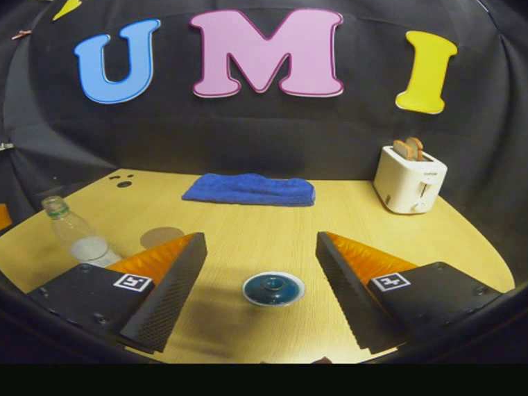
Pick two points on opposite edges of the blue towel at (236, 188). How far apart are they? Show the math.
Actual size ≈ 34.9 cm
Endpoints: (191, 186), (314, 192)
Apparent size = √((314 - 191)² + (192 - 186)²) = 123 px
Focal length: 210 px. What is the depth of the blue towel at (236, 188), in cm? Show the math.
Distance = focal length · actual size / apparent size = 210 · 34.9 / 123 = 59.6 cm
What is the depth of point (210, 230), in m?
0.440
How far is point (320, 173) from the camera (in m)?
0.603
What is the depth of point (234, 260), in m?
0.355
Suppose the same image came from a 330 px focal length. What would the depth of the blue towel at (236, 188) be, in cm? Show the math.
Distance = focal length · actual size / apparent size = 330 · 34.9 / 123 = 93.6 cm
